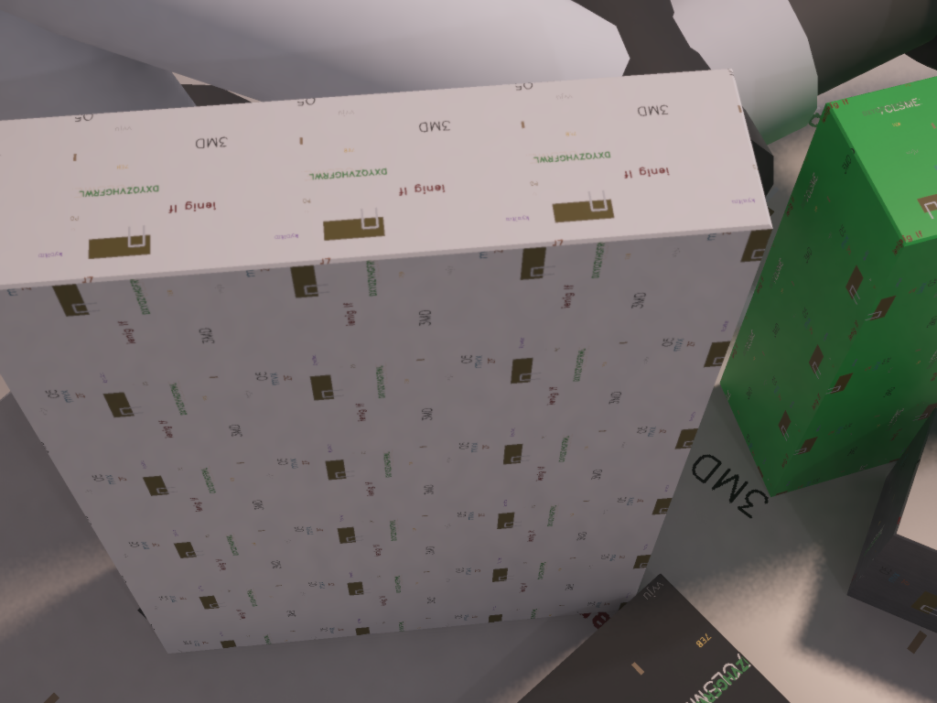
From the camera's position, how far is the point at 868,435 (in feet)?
1.902

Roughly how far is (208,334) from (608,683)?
27.1cm

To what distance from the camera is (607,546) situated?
51.5 cm

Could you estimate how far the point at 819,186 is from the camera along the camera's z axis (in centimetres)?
48.3

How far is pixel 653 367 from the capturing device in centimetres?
39.1

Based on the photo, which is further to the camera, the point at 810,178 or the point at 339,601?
the point at 339,601

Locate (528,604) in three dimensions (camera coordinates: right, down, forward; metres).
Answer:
(0.025, 0.104, 0.566)

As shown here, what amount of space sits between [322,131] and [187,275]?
5.2cm

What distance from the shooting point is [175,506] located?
44.2cm

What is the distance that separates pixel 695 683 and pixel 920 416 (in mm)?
147

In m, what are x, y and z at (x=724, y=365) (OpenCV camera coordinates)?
(0.120, 0.007, 0.645)

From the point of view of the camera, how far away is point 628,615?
563 mm

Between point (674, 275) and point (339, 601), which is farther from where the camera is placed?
point (339, 601)

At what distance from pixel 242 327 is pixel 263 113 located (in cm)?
5.4

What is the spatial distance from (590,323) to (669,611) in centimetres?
23.5

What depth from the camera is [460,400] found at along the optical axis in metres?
0.397

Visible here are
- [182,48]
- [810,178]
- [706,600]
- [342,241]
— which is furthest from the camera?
[706,600]

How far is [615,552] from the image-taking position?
1.714ft

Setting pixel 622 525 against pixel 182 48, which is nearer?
pixel 182 48

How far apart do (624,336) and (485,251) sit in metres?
0.062

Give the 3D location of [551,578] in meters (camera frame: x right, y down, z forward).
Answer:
(0.033, 0.089, 0.540)

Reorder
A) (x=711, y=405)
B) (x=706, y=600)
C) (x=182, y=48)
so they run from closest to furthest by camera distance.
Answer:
(x=182, y=48) < (x=706, y=600) < (x=711, y=405)

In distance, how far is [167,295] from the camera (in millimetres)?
331
